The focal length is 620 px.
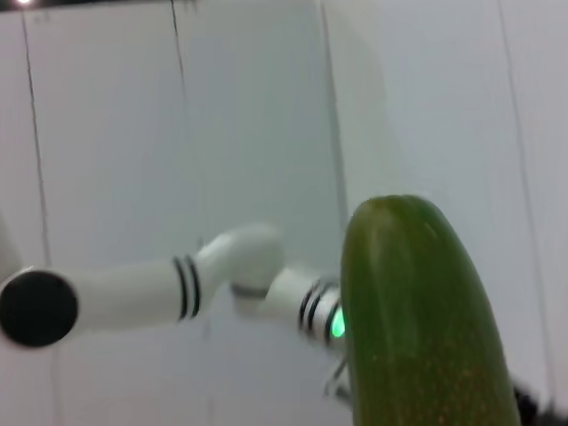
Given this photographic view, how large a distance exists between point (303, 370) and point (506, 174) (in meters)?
0.864

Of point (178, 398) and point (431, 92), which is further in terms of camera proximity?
point (178, 398)

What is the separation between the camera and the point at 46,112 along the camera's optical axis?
1520 mm

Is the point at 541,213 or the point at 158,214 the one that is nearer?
the point at 541,213

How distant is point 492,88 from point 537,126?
0.103 m

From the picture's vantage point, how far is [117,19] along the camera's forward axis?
5.094ft

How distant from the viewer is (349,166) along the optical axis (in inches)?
54.48

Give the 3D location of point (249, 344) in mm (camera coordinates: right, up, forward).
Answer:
(-84, -319, 1490)

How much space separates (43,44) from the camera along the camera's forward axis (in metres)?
1.531

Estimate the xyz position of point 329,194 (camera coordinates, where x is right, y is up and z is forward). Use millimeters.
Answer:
(115, 47, 1545)

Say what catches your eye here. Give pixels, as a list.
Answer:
- cucumber [425,338]

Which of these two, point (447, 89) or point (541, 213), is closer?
point (541, 213)

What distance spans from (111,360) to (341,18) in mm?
937

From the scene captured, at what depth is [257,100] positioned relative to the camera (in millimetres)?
1563

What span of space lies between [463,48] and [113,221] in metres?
0.965

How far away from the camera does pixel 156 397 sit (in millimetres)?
1461

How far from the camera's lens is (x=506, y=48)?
752 mm

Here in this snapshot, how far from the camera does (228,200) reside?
1.534 metres
